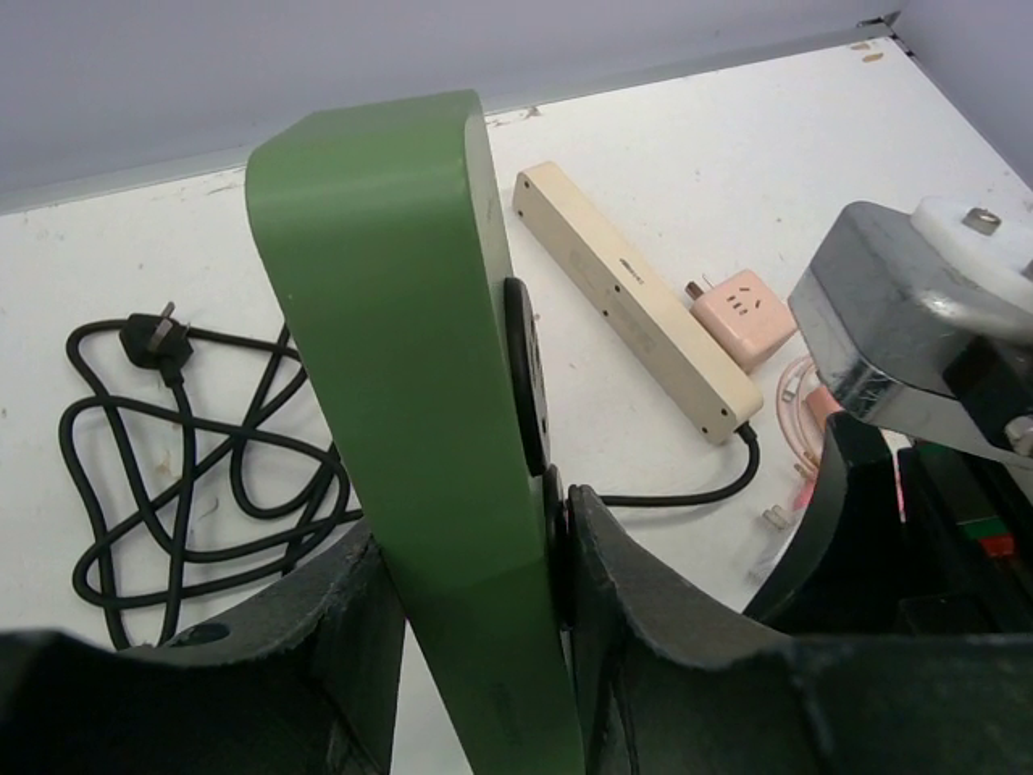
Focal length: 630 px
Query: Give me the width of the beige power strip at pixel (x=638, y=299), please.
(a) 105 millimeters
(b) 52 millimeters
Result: (b) 52 millimeters
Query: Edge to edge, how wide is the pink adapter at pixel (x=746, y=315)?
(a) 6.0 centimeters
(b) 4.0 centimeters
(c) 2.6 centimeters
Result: (a) 6.0 centimeters
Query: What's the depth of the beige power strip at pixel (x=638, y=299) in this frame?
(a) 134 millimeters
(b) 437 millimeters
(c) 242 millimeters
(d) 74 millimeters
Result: (b) 437 millimeters
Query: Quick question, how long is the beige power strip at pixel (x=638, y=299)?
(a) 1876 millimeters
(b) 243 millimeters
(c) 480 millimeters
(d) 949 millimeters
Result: (b) 243 millimeters
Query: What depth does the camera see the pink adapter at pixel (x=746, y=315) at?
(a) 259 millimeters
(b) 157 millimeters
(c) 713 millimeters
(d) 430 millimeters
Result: (d) 430 millimeters
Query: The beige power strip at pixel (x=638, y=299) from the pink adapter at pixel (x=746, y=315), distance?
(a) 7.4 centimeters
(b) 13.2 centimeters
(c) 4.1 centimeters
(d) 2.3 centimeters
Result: (a) 7.4 centimeters
